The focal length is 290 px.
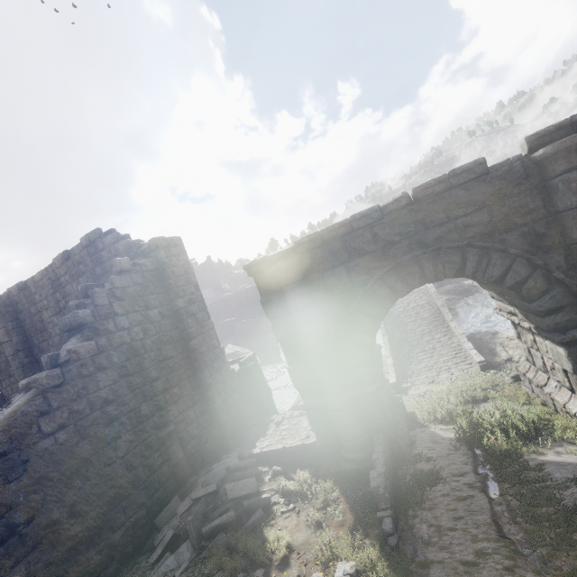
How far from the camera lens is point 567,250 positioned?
17.8 ft

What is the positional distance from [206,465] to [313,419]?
3.85 m

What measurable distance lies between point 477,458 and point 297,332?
447 centimetres

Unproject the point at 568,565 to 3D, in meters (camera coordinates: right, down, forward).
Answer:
(3.13, 3.10, 3.23)

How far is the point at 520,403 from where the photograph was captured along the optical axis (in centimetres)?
613

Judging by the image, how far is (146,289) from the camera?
9.04 m

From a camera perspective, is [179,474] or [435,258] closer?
[435,258]

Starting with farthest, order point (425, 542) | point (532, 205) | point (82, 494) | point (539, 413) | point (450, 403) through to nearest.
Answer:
point (450, 403)
point (539, 413)
point (82, 494)
point (532, 205)
point (425, 542)

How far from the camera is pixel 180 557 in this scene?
567 cm

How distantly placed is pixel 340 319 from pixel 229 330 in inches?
1571

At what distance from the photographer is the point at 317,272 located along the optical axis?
6852 millimetres

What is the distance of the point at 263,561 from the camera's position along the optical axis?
4996mm

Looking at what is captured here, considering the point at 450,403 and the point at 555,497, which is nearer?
the point at 555,497

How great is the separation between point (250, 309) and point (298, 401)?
47.1m

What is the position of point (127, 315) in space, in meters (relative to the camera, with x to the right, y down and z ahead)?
(-4.58, 0.78, 8.21)

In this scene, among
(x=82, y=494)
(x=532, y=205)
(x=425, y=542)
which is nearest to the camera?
(x=425, y=542)

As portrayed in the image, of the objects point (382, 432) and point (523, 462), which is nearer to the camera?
point (523, 462)

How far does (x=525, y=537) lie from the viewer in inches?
149

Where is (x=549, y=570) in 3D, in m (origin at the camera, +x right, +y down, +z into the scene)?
(2.96, 3.19, 3.27)

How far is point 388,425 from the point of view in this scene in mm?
6805

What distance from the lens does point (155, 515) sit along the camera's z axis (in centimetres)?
695

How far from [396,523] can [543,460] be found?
2900 mm

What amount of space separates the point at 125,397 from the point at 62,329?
7.64 ft
